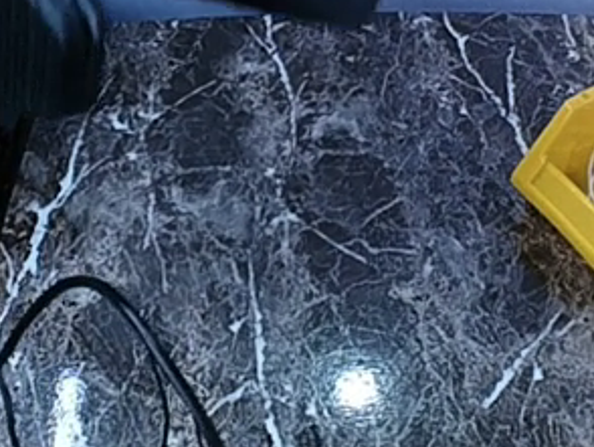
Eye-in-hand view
How far into the scene is the surface at (326, 361), counting from the camera (inches)? Format: JSON -> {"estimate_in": 16.2}
What's the camera's distance to the surface at (397, 81) (inches)? Format: JSON -> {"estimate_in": 21.6}
Work out how far the surface at (516, 51) is from the surface at (409, 292). [inches] Format: JSON -> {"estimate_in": 10.4}
